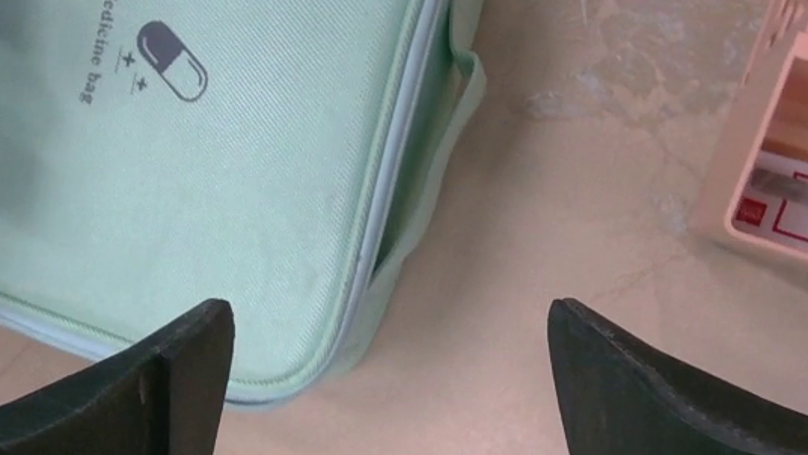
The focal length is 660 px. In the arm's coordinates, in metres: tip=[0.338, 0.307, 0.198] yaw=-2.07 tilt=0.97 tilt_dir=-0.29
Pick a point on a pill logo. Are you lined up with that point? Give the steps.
Pill logo: at (165, 51)
Going straight down, the gripper lands at: (501, 288)
Error right in the image: about -0.122 m
Error up in the image: about 0.099 m
Image right, in the arm's axes = (cos(yaw), sin(yaw)) = (cos(-2.07), sin(-2.07)) = (-0.479, -0.878)
Image up, in the arm's axes = (-sin(yaw), cos(yaw)) = (0.878, -0.479)
Move = error right * image right + error up * image up = -0.122 * (-0.479, -0.878) + 0.099 * (0.878, -0.479) = (0.145, 0.060) m
Goal = tip + move = (0.338, 0.307) + (0.145, 0.060) = (0.483, 0.367) m
Length of the move = sqrt(0.145^2 + 0.060^2) = 0.157 m
Lined up (within 0.02 m)? 0.157 >= 0.02, so no
